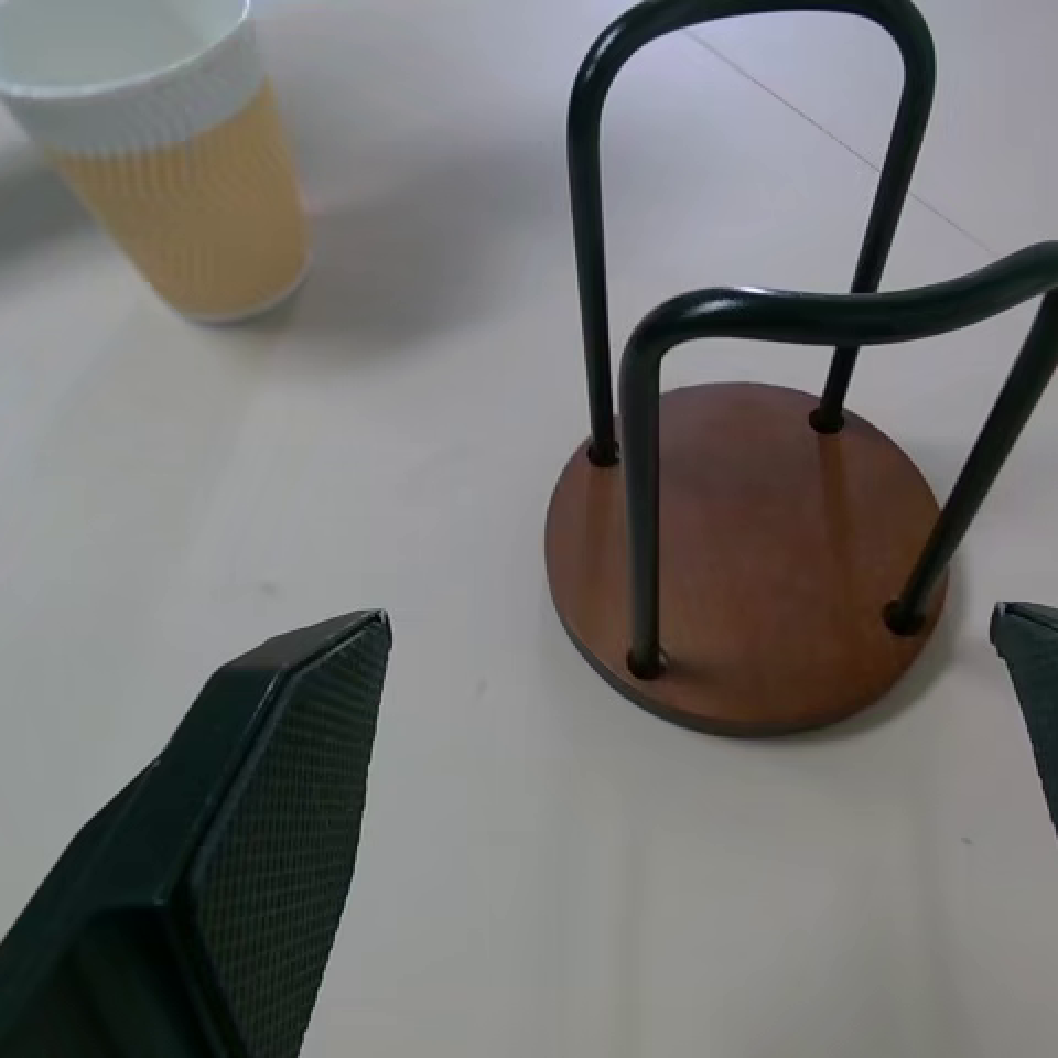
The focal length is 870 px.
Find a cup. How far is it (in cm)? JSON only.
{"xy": [146, 98], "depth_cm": 22.2}
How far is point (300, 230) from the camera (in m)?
0.29
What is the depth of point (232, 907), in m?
0.06
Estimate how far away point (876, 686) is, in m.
0.21
